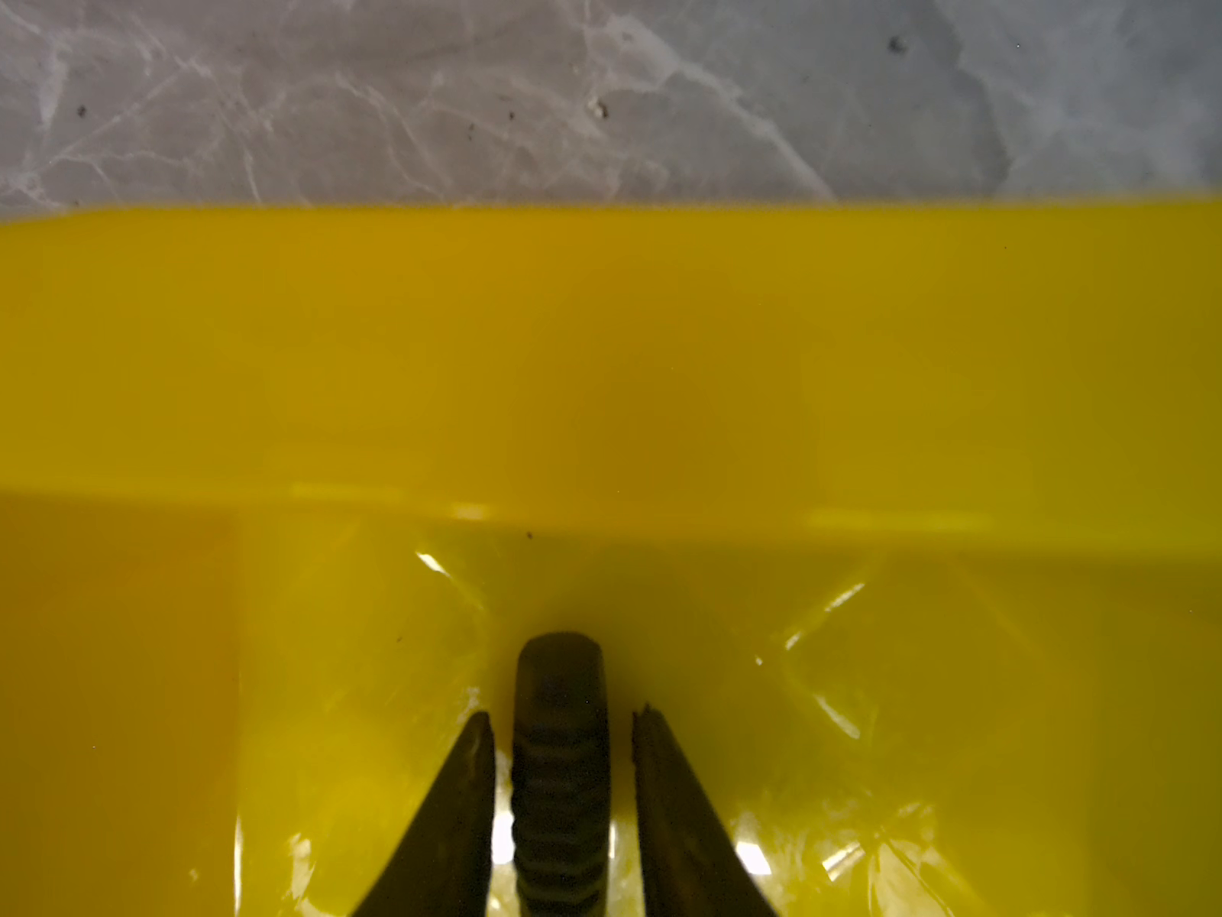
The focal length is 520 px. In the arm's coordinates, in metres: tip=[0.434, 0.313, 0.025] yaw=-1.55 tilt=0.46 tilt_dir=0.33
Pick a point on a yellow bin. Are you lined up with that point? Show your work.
Yellow bin: at (1000, 581)
Where the gripper would land: (559, 739)
Error right in the image ≈ 0.077 m
Error up in the image ≈ 0.028 m
Image right, in the arm's axes = (cos(yaw), sin(yaw)) = (cos(-1.55), sin(-1.55)) = (0.021, -1.000)
Image up, in the arm's axes = (-sin(yaw), cos(yaw)) = (1.000, 0.021)
Move = error right × image right + error up × image up = 0.077 × (0.021, -1.000) + 0.028 × (1.000, 0.021) = (0.030, -0.076) m
Goal = tip + move = (0.434, 0.313) + (0.030, -0.076) = (0.464, 0.237) m
Length of the move = √(0.030² + (-0.076)²) = 0.082 m
Lined up (within 0.02 m)? 0.082 ≥ 0.02, so no
